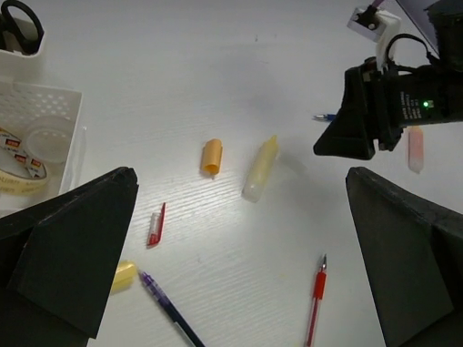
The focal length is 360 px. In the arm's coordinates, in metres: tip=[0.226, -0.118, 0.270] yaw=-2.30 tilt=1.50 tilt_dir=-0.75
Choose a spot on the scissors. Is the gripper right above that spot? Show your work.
Scissors: pixel (4, 24)
Where the gripper would land: (160, 293)
Offset right in the image ≈ -0.176 m
Offset up in the image ≈ 0.178 m
Image right, in the arm's axes = (cos(yaw), sin(yaw)) = (cos(-2.30), sin(-2.30)) = (-0.666, -0.746)
Image up, in the arm's axes = (-sin(yaw), cos(yaw)) = (0.746, -0.666)
Move = offset right × image right + offset up × image up = -0.176 × (-0.666, -0.746) + 0.178 × (0.746, -0.666) = (0.250, 0.013) m
New position = tip + move = (0.226, -0.118) + (0.250, 0.013) = (0.476, -0.105) m
Length of the move = √(0.250² + 0.013²) = 0.250 m
Lined up (within 0.02 m)? 0.250 ≥ 0.02, so no
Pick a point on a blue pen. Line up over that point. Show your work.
Blue pen: pixel (147, 280)
Where the gripper would land: (160, 293)
Offset right in the image ≈ -0.014 m
Offset up in the image ≈ 0.011 m
Image right, in the arm's axes = (cos(yaw), sin(yaw)) = (cos(-2.30), sin(-2.30)) = (-0.666, -0.746)
Image up, in the arm's axes = (-sin(yaw), cos(yaw)) = (0.746, -0.666)
Move = offset right × image right + offset up × image up = -0.014 × (-0.666, -0.746) + 0.011 × (0.746, -0.666) = (0.018, 0.003) m
New position = tip + move = (0.226, -0.118) + (0.018, 0.003) = (0.244, -0.115) m
Length of the move = √(0.018² + 0.003²) = 0.018 m
Already lined up (within 0.02 m)? 0.018 < 0.02, so yes
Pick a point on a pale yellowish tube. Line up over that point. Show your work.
Pale yellowish tube: pixel (261, 169)
Where the gripper would land: (160, 293)
Offset right in the image ≈ 0.107 m
Offset up in the image ≈ 0.156 m
Image right, in the arm's axes = (cos(yaw), sin(yaw)) = (cos(-2.30), sin(-2.30)) = (-0.666, -0.746)
Image up, in the arm's axes = (-sin(yaw), cos(yaw)) = (0.746, -0.666)
Move = offset right × image right + offset up × image up = 0.107 × (-0.666, -0.746) + 0.156 × (0.746, -0.666) = (0.045, -0.184) m
New position = tip + move = (0.226, -0.118) + (0.045, -0.184) = (0.271, -0.302) m
Length of the move = √(0.045² + (-0.184)²) = 0.189 m
Already lined up (within 0.02 m)? 0.189 ≥ 0.02, so no
